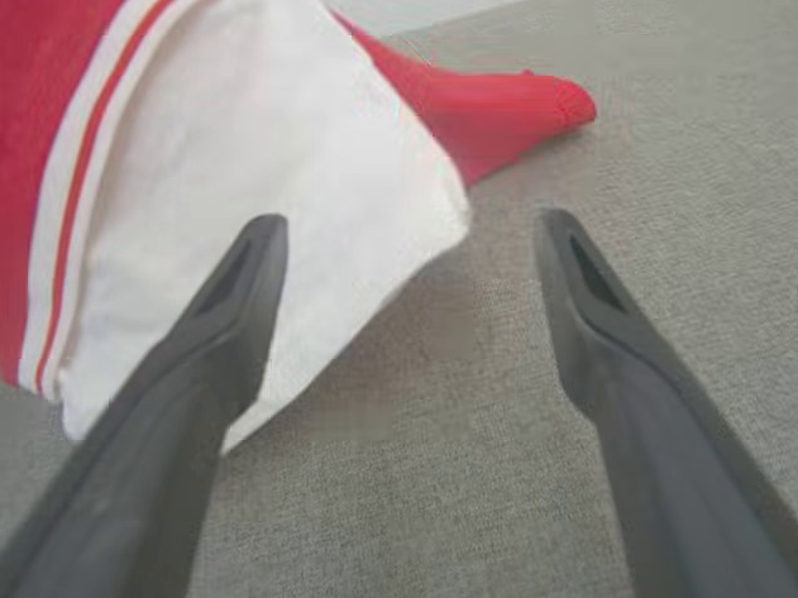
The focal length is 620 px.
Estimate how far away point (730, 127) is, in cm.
28.6
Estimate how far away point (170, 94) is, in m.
0.20
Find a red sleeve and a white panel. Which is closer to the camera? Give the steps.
Red sleeve: pixel (553, 96), depth ≈ 28.6 cm
White panel: pixel (256, 128), depth ≈ 20.8 cm
Compare the depths: 20.8 < 28.6
Closer: white panel
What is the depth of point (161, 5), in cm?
19.3
